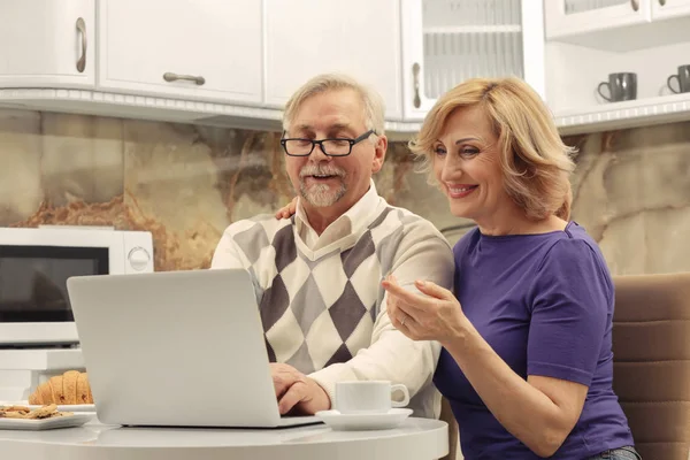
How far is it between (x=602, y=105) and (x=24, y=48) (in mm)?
1555

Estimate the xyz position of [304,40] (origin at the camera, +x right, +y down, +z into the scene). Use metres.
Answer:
(-0.12, -0.54, 3.02)

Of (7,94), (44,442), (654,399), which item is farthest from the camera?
(7,94)

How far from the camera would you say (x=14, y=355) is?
7.98ft

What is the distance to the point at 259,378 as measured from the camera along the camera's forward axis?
1.24 m

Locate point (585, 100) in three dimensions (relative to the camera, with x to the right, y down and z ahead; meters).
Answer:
(0.72, -0.39, 3.19)

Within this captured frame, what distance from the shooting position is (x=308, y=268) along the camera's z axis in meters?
1.92

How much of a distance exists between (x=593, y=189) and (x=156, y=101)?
4.46 feet

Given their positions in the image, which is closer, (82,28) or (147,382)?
(147,382)

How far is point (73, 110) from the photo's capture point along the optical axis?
2.97m

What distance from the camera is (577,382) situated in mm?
1513

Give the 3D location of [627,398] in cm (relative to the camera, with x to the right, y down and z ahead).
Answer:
(45, 27, 169)

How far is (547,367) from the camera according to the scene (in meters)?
1.51

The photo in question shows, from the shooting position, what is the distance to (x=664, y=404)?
64.8 inches

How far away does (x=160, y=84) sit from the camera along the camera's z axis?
9.07ft

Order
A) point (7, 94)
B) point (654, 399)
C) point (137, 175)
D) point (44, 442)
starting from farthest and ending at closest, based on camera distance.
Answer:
point (137, 175), point (7, 94), point (654, 399), point (44, 442)

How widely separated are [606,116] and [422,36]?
1.97ft

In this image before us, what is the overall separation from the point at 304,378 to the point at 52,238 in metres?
1.43

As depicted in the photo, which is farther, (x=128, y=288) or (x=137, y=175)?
(x=137, y=175)

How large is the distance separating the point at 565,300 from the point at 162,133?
1886mm

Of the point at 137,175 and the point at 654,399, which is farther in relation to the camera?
the point at 137,175

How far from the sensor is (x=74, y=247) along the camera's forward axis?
2748 mm

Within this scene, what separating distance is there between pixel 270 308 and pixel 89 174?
1.30m
